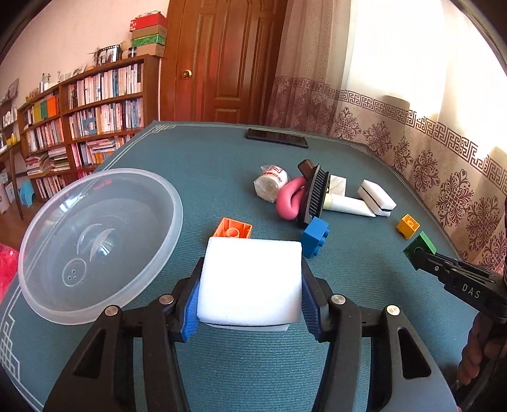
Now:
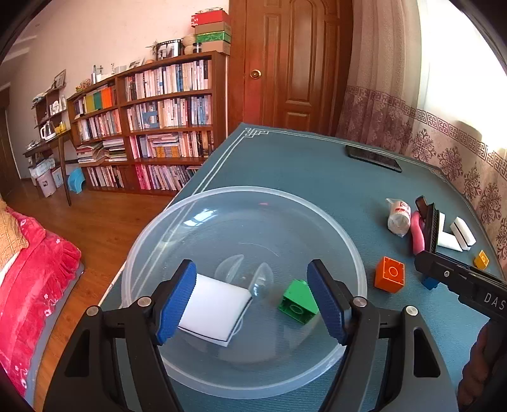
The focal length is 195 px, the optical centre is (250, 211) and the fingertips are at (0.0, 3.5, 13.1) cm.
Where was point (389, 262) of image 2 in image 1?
[230, 224]
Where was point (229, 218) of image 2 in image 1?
[98, 199]
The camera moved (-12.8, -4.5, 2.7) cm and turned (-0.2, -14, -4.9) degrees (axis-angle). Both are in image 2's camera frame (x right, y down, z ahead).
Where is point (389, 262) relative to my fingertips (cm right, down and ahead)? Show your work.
In image 1: (230, 224)
Lens distortion: too large to triangulate
Estimated depth ≈ 17.2 cm
Right of the camera ≈ 15.6 cm
Down from the camera ≈ 5.7 cm
From the fingertips = (right, down, depth) - fingertips = (15.6, 5.7, 17.2) - (0.0, 3.5, 13.1) = (15.6, 2.2, 4.1) cm
Between the fingers? no
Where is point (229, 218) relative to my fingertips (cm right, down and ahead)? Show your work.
In image 1: (98, 199)
Lens distortion: too large to triangulate
Estimated depth ≈ 24.2 cm
Right of the camera = (x - centre x) × depth / focal length = (229 - 250) × 24.2 / 195 = -2.6 cm
Down from the camera = (y - centre y) × depth / focal length = (218 - 211) × 24.2 / 195 = 0.9 cm
From the fingertips = (right, down, depth) - fingertips = (-2.6, 0.9, 24.2) - (0.0, 3.5, 13.1) = (-2.6, -2.6, 11.1) cm
Between the fingers? no
